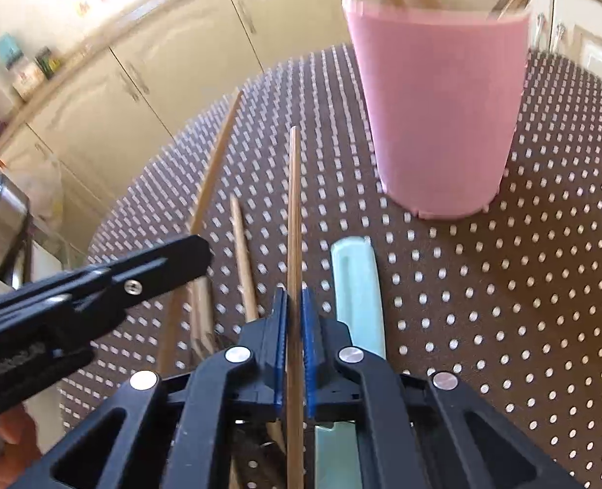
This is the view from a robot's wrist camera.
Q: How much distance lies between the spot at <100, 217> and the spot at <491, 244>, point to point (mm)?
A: I get 1400mm.
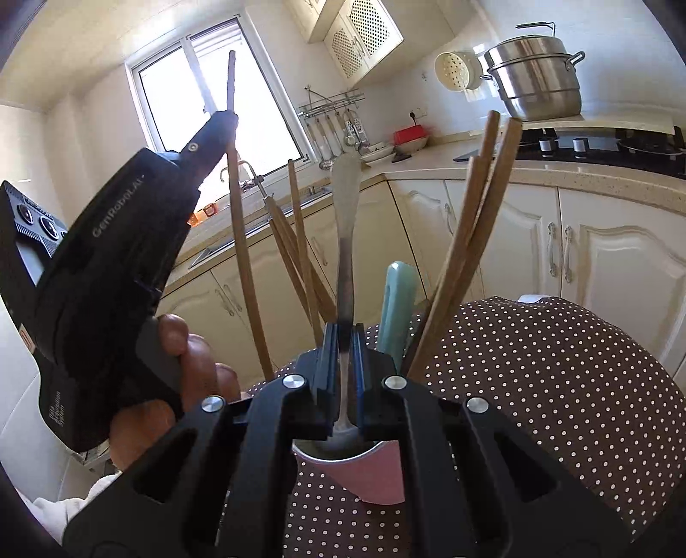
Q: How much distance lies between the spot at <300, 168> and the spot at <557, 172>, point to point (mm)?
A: I get 1456mm.
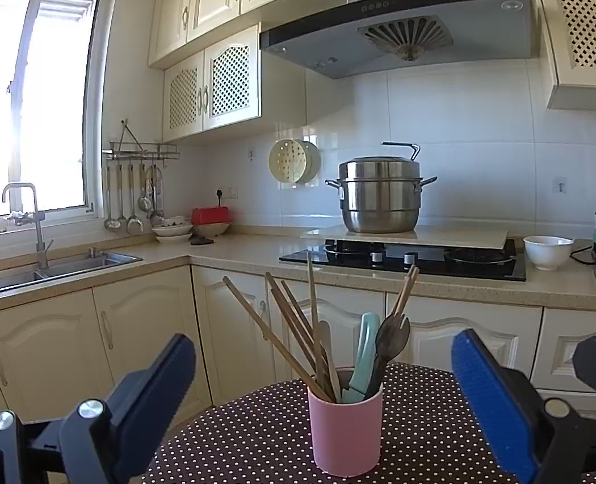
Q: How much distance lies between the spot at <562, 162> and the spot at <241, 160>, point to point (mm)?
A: I get 1582mm.
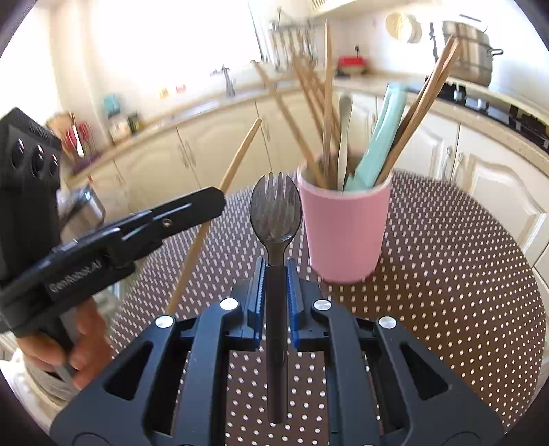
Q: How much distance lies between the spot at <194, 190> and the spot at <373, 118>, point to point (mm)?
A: I get 1026mm.
